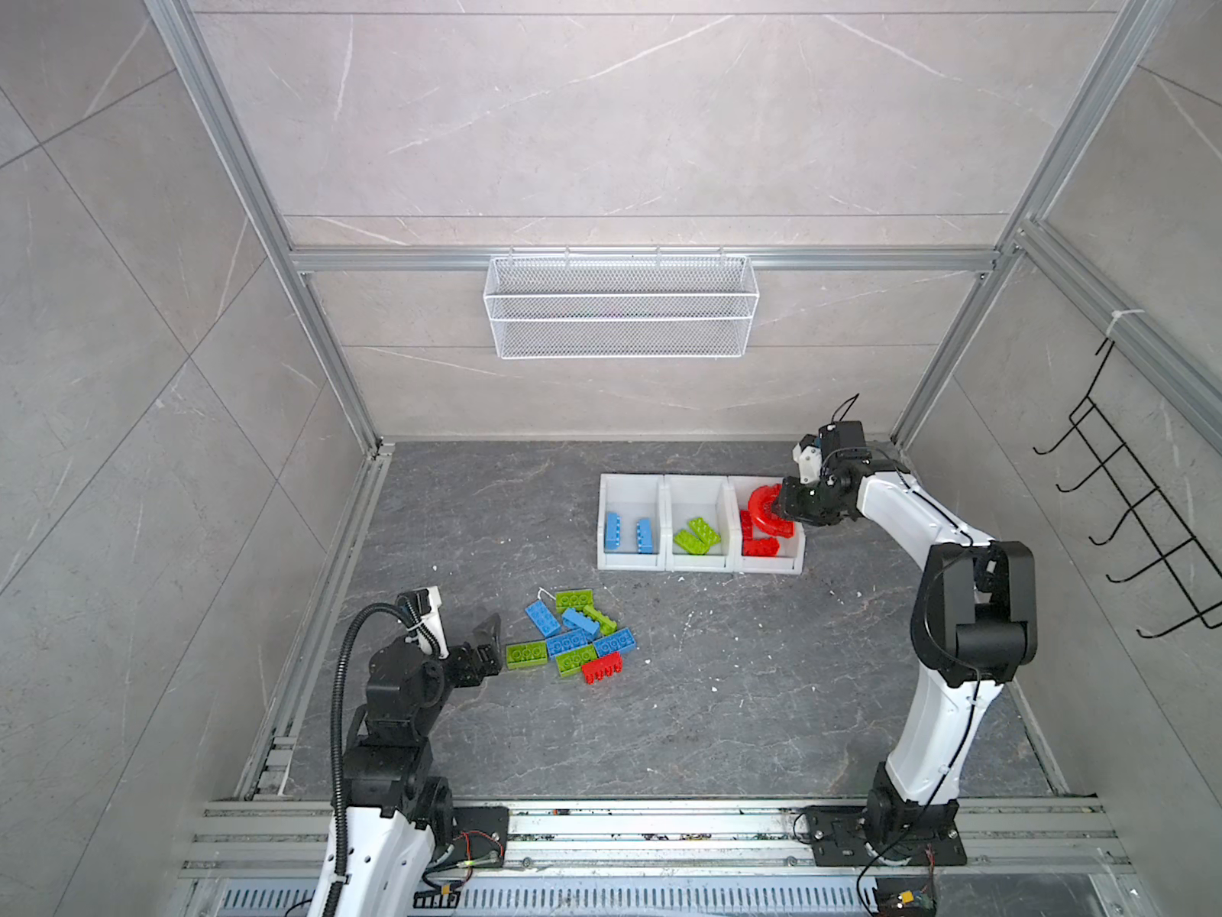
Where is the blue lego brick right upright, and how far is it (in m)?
(613, 521), 1.051 m
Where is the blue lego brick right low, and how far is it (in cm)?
(645, 536), 103.1 cm
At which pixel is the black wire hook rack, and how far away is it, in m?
(1142, 500), 0.688 m
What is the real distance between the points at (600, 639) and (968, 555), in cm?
55.9
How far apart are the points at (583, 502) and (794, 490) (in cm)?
42.1
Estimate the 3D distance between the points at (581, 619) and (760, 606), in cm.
31.5
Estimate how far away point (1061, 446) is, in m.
0.825
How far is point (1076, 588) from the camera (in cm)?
82.0
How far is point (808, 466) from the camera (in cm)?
93.5
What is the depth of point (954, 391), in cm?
110.9
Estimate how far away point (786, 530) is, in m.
0.981
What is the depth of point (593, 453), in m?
1.212
